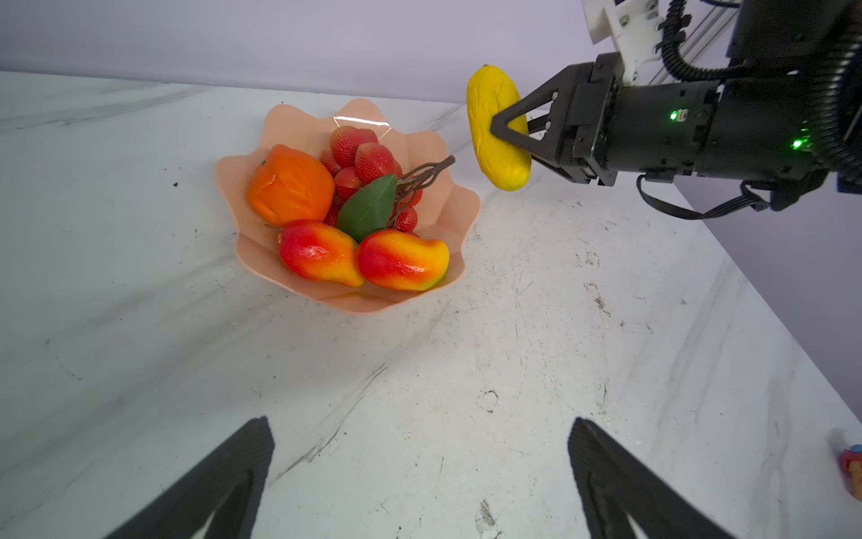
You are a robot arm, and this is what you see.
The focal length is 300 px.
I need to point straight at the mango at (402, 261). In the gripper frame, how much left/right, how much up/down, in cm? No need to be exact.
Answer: 2 cm to the left; 2 cm down
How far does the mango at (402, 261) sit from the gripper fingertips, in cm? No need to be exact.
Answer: 17 cm
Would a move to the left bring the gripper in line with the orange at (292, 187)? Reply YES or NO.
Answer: YES
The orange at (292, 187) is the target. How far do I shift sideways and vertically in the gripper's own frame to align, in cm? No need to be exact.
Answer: 11 cm to the left; 3 cm up
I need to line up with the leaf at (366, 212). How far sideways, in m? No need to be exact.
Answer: 0.05 m to the left
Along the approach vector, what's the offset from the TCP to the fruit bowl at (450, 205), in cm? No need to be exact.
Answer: 29 cm
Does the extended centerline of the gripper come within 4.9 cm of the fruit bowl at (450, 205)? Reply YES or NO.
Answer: YES
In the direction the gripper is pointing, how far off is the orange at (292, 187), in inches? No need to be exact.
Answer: 8 in
